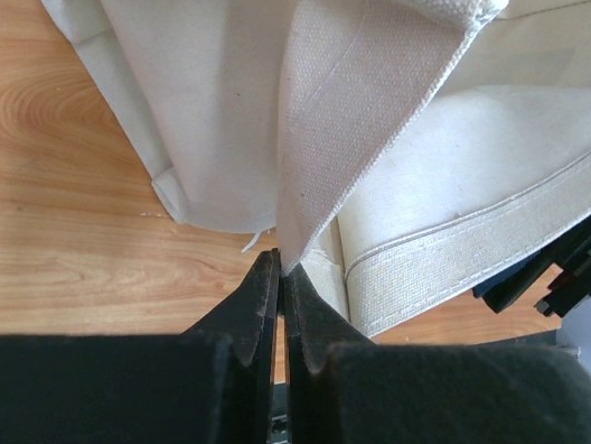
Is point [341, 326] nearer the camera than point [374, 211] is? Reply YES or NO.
YES
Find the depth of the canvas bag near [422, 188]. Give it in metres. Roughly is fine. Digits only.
0.18
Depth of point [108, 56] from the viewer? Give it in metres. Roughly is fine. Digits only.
0.23
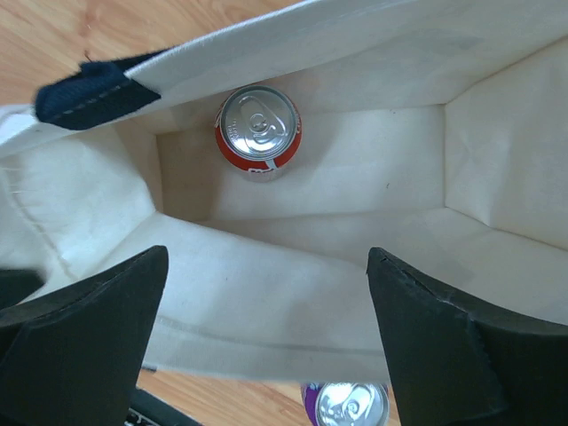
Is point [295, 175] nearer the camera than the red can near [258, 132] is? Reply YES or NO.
NO
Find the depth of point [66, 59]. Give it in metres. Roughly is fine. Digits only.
0.34
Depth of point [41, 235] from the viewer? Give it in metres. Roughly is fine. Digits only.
0.19
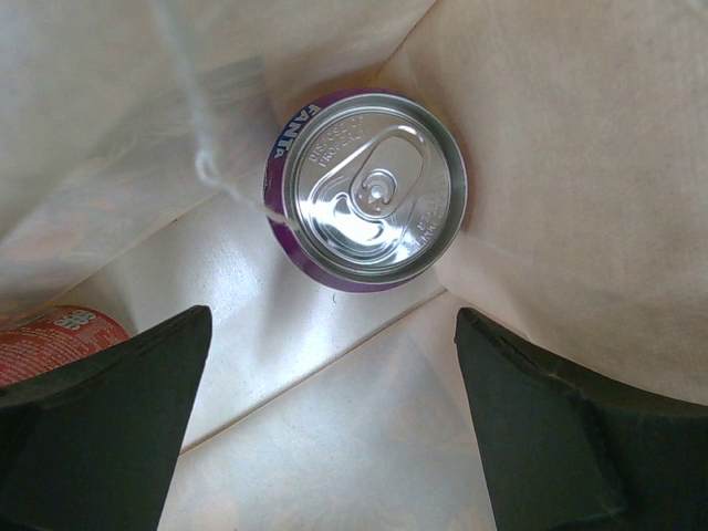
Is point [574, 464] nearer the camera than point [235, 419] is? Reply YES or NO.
YES
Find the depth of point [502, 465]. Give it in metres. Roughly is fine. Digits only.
0.11
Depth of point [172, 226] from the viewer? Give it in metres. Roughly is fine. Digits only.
0.22
